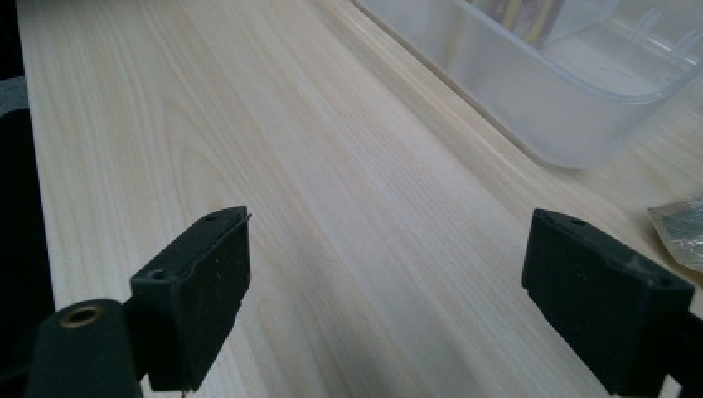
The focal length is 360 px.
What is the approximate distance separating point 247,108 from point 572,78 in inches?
6.16

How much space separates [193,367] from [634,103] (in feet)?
0.50

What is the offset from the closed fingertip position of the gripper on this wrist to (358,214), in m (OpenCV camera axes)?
(-0.005, 0.001, 0.049)

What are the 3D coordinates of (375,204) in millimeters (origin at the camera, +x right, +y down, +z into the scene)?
(11, 3, 164)

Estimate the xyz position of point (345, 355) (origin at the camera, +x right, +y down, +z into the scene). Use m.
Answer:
(-0.002, 0.056, 0.128)

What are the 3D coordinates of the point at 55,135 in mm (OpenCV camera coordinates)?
(-161, -35, 194)

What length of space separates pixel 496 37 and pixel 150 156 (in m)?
0.17

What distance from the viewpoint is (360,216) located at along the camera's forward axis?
161 millimetres

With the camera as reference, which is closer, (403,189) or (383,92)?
(403,189)

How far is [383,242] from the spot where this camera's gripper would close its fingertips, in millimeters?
43

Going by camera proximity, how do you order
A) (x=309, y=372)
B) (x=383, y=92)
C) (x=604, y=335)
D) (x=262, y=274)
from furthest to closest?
1. (x=383, y=92)
2. (x=262, y=274)
3. (x=309, y=372)
4. (x=604, y=335)

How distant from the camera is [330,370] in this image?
12.6 centimetres

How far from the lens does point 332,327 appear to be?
13.4 cm

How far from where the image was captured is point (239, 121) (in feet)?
0.65

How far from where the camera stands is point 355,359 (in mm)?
128

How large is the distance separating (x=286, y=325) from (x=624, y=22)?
0.27m

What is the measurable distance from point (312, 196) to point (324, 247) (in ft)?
0.09

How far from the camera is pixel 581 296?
7.6 centimetres

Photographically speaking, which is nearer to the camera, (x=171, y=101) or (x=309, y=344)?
(x=309, y=344)

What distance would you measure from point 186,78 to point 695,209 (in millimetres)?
267

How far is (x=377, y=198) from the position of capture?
166 millimetres

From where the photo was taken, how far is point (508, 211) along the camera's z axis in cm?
16.1

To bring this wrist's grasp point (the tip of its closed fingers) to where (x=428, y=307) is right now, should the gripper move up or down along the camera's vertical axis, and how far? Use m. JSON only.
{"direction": "down", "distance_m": 0.035}

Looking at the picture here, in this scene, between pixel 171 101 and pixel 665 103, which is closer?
pixel 665 103

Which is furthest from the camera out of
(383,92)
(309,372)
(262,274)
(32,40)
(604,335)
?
(32,40)

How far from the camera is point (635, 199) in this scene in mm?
163

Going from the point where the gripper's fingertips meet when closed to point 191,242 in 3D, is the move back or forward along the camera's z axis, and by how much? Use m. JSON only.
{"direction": "back", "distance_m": 0.037}
